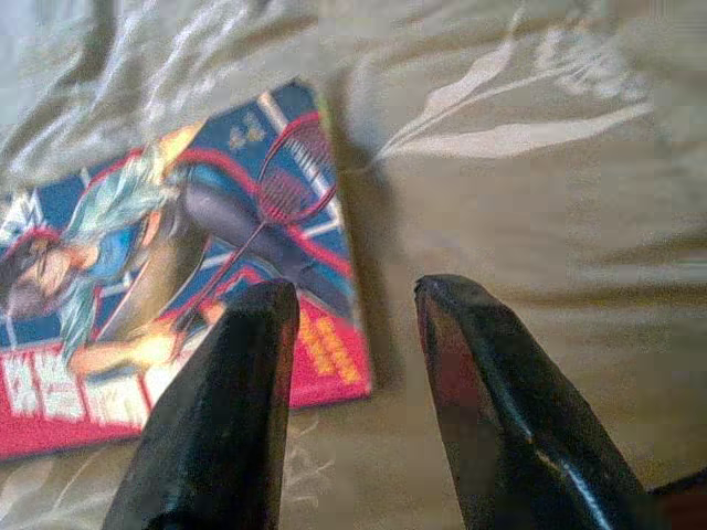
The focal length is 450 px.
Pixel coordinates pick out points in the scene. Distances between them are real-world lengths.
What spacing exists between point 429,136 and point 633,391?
0.132 metres

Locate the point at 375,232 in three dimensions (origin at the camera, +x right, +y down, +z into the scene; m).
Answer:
(0.011, -0.013, 0.196)

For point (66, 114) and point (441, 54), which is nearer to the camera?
point (441, 54)

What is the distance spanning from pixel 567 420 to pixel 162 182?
0.212 metres

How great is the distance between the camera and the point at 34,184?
27.4cm

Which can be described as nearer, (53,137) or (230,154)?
(230,154)

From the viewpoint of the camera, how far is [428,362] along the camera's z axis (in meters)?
0.101

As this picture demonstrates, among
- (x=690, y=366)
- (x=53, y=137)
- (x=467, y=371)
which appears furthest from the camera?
(x=53, y=137)

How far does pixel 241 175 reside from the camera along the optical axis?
204 millimetres

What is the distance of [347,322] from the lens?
171 mm

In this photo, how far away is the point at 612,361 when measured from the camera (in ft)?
0.525

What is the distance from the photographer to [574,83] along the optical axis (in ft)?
0.604

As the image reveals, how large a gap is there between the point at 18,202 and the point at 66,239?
0.051m

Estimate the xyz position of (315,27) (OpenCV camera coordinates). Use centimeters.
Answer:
(-2.0, -13.4, 24.9)

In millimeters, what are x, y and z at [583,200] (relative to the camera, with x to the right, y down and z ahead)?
(91, -24, 170)

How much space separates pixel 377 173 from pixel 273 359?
149 millimetres

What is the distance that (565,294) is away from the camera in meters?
0.165

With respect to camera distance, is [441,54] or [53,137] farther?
[53,137]

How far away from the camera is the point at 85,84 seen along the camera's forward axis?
0.293 metres

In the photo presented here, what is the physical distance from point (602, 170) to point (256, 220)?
5.66 inches

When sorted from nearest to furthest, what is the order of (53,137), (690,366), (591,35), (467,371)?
(467,371) → (690,366) → (591,35) → (53,137)

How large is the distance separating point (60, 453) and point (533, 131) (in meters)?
0.256

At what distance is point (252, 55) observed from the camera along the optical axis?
25.7cm
